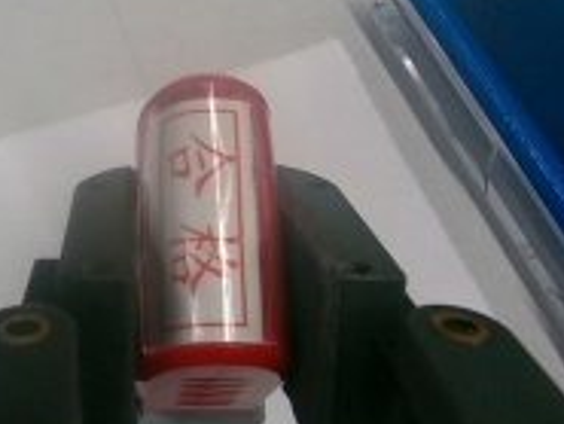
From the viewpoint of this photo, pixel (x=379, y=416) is 8.1 cm away.
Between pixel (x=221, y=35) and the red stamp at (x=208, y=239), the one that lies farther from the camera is pixel (x=221, y=35).
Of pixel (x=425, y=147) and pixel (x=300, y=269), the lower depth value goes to pixel (x=300, y=269).
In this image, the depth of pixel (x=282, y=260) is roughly 9.1 cm.
